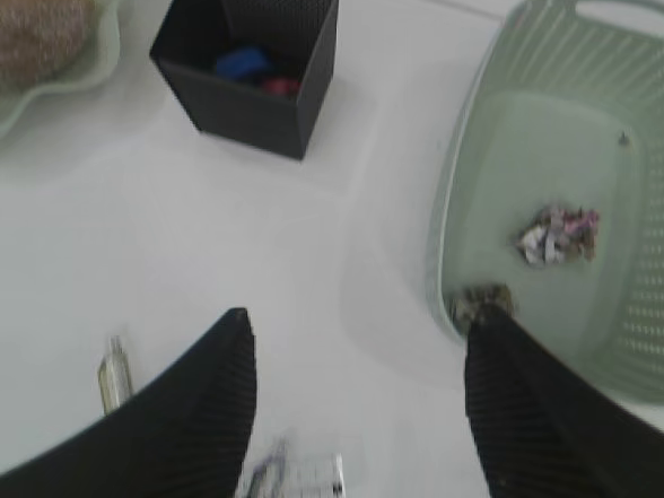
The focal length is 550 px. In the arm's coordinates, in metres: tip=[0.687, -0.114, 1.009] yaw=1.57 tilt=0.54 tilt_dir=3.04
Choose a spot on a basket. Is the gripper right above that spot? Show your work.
Basket: pixel (591, 113)
Where the gripper would land: (328, 287)
Gap right in the picture: about 0.179 m
Gap up in the picture: about 0.116 m
Picture right, in the arm's axes = (cos(yaw), sin(yaw)) = (cos(1.57), sin(1.57)) = (0.001, 1.000)
Picture up, in the arm's axes = (-sin(yaw), cos(yaw)) = (-1.000, 0.001)
Move = gap right * picture right + gap up * picture up = 0.179 * (0.001, 1.000) + 0.116 * (-1.000, 0.001) = (-0.116, 0.179) m
New position = tip + move = (0.687, -0.114) + (-0.116, 0.179) = (0.571, 0.065) m
Length of the move = sqrt((-0.116)^2 + 0.179^2) = 0.213 m
Lined up (within 0.02 m)? 0.213 >= 0.02, so no
